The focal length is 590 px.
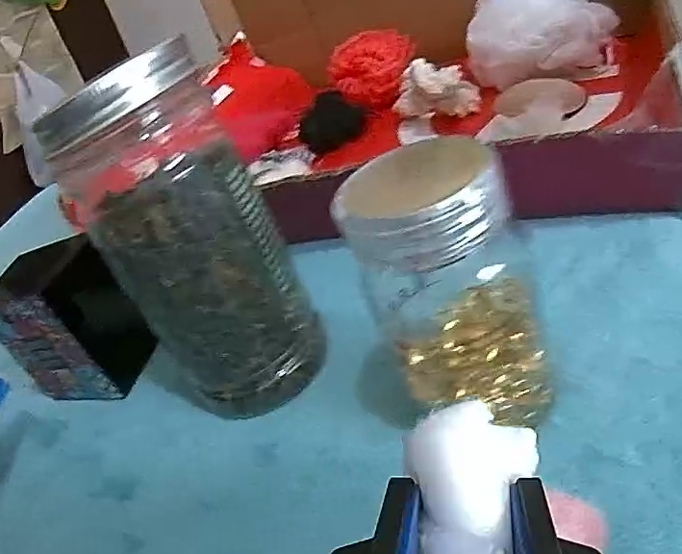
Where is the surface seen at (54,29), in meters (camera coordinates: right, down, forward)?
(-0.837, -0.707, 1.443)

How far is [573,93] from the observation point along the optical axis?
312 millimetres

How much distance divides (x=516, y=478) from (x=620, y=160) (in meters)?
0.141

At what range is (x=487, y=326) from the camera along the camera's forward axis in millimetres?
143

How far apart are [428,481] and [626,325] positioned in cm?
10.3

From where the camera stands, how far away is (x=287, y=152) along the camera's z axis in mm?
371

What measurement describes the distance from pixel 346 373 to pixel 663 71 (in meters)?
0.153

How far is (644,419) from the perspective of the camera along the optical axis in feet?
0.469

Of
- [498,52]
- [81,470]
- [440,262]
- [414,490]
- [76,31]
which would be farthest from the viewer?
[76,31]

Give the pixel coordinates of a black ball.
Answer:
(334, 121)

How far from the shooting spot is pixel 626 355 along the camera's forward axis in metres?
0.165

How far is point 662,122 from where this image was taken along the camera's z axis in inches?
7.14

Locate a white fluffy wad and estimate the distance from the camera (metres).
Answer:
(469, 502), 0.103 metres

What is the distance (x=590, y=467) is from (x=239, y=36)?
469 mm

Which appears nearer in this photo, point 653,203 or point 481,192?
point 481,192

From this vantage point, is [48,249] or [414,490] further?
[48,249]

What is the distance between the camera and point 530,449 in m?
0.117

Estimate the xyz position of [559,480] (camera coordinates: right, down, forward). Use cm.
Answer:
(5.6, 5.3, 14.1)

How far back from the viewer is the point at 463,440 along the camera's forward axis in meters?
0.110

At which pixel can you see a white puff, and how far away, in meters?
[537,21], 0.328 meters
